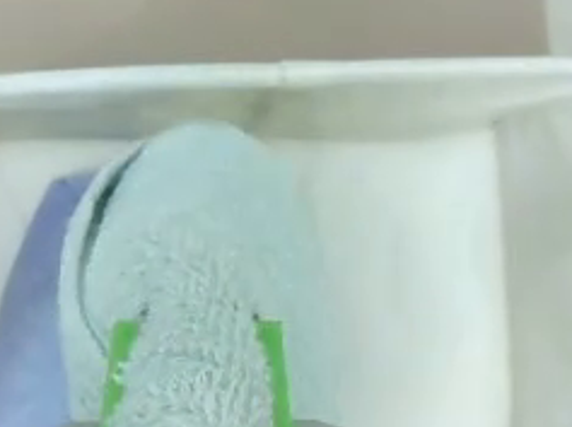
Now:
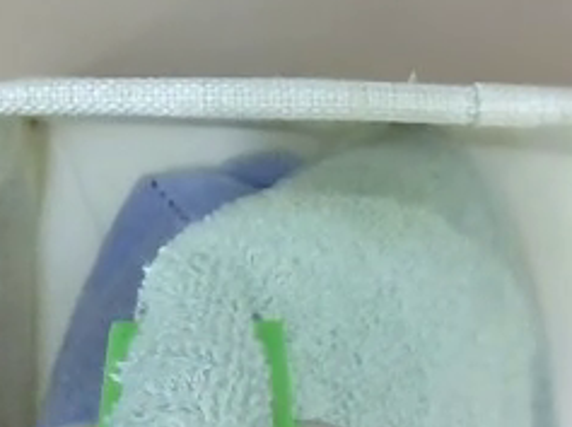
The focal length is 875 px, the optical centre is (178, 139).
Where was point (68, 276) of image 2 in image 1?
out of view
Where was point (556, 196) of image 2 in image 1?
[374, 178]
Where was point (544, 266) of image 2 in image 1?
[370, 233]
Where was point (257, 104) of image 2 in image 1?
[144, 83]
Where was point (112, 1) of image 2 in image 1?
[24, 50]
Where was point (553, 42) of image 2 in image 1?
[363, 63]
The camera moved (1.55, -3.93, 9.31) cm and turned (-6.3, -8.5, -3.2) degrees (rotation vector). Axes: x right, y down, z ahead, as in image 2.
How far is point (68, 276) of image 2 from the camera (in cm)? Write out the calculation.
Same point in image 1: out of view, so can't triangulate
Depth ≈ 32.1 cm
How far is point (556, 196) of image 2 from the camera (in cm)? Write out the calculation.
Same point in image 1: (374, 178)
Lens distortion: too large to triangulate
Depth ≈ 29.6 cm
